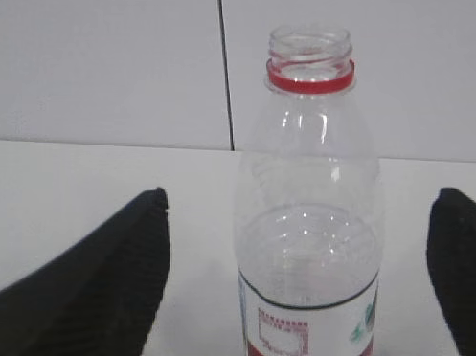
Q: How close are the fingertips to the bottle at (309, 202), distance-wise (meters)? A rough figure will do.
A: Around 0.05 m to the bottle at (309, 202).
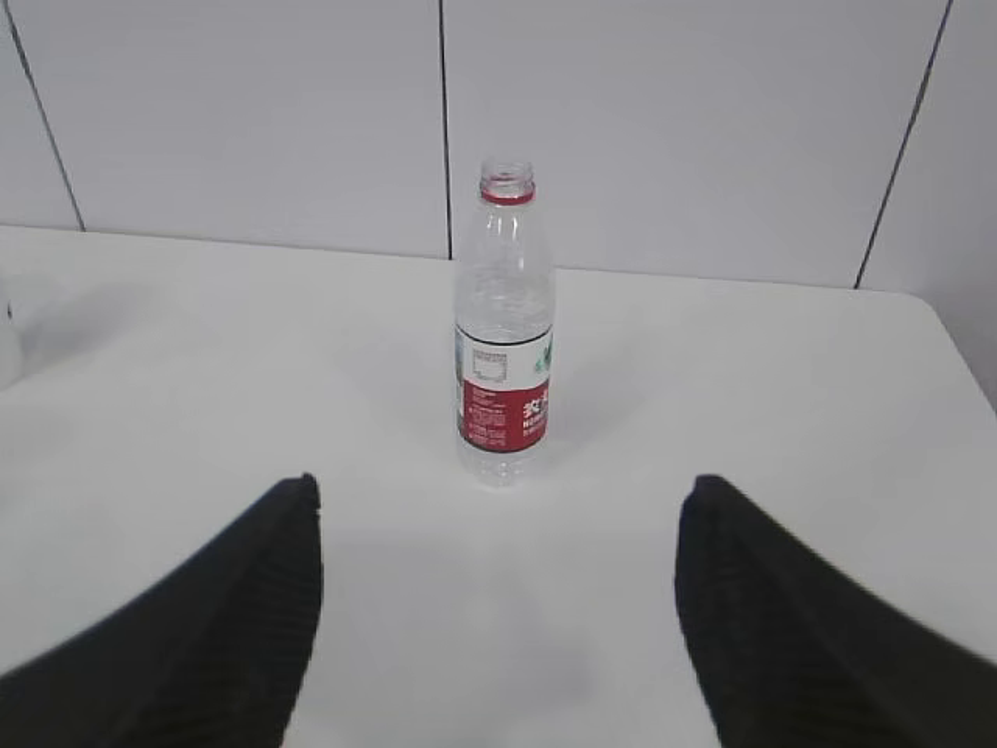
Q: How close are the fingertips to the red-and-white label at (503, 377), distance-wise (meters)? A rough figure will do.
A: Around 0.35 m to the red-and-white label at (503, 377).
